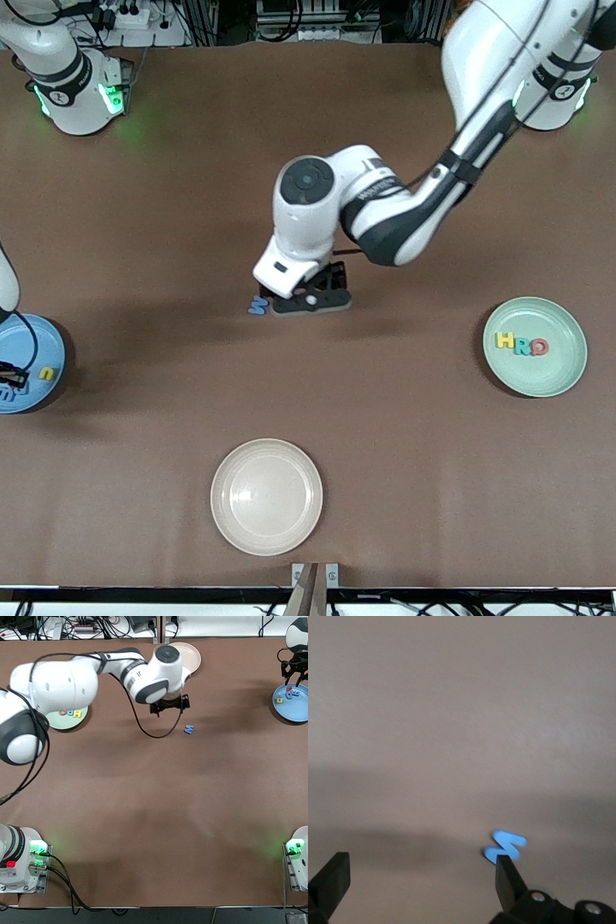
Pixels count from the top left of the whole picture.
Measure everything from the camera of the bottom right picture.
How far are the fingers' ends from the blue letter @ (504, 846)? (Unit: inches) Use a full sentence. Answer: The Euclidean distance from the gripper fingertips to the blue letter @ (504, 846) is 4.3 inches.
